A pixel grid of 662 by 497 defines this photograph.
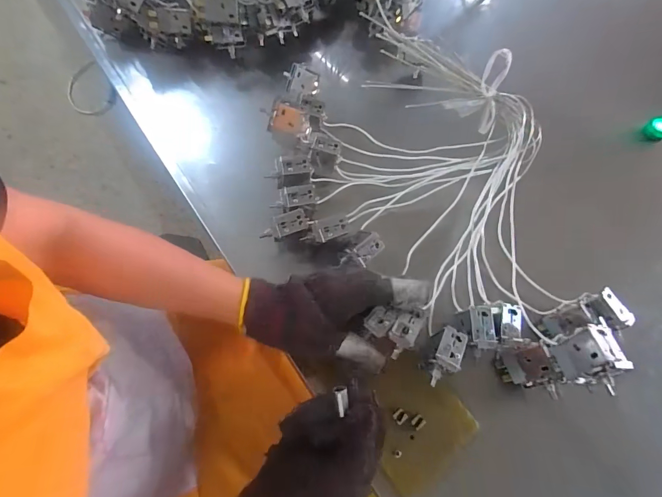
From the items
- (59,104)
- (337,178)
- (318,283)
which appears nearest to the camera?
(318,283)

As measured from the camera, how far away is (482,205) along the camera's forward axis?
1.487 feet

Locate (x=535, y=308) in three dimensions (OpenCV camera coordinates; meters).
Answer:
(0.231, 0.068, 0.436)

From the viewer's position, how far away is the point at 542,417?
0.409 m

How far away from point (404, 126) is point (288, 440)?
1.632 ft

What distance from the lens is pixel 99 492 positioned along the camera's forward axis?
0.302m

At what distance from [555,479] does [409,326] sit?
8.28 inches

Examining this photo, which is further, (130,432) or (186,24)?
(186,24)

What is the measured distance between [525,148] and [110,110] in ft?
5.555

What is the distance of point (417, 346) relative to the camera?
0.390m

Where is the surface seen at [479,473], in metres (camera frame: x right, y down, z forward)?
(0.145, 0.220, 0.382)

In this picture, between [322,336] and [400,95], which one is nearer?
[322,336]

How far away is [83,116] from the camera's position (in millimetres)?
1588

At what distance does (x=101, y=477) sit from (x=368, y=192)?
1.277ft

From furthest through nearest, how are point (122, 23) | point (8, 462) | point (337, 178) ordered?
point (122, 23) > point (337, 178) > point (8, 462)

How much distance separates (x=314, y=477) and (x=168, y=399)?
17.3 cm

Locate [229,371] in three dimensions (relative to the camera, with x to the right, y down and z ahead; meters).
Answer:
(-0.148, 0.178, 0.555)

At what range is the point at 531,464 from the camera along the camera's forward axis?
38.9 cm

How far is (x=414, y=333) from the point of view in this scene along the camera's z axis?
1.175ft

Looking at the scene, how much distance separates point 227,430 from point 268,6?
1.885 ft

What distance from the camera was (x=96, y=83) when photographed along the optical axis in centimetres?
159.8

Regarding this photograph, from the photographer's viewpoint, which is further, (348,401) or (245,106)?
(245,106)

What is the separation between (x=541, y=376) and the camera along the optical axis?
369mm
